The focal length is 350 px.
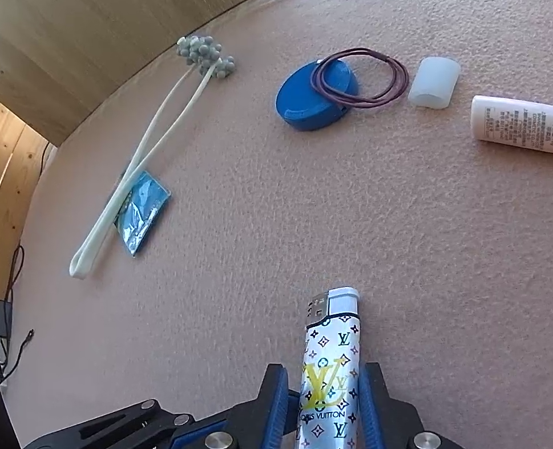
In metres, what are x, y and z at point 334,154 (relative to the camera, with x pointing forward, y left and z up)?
(0.185, -0.030, 0.038)

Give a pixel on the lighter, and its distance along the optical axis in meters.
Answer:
[327,390], 0.114 meters

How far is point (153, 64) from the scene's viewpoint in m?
0.441

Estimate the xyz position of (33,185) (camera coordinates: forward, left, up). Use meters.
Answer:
(0.655, 0.549, 0.113)

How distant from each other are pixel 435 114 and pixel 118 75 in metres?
0.484

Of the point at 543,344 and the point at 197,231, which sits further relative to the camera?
the point at 197,231

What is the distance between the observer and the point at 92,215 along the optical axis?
361mm

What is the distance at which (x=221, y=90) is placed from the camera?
0.931 ft

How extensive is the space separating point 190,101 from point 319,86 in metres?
0.130

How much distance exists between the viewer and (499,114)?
0.120 meters

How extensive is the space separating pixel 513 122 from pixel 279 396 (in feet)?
0.451

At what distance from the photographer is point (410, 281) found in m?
0.136

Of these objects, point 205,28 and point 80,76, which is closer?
point 205,28

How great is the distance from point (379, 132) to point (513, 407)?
14.2 centimetres

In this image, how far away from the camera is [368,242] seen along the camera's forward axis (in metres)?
0.154

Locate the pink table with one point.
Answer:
(491, 259)

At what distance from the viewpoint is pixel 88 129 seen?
518 millimetres

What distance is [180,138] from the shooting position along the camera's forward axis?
291mm

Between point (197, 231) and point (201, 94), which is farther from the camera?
point (201, 94)
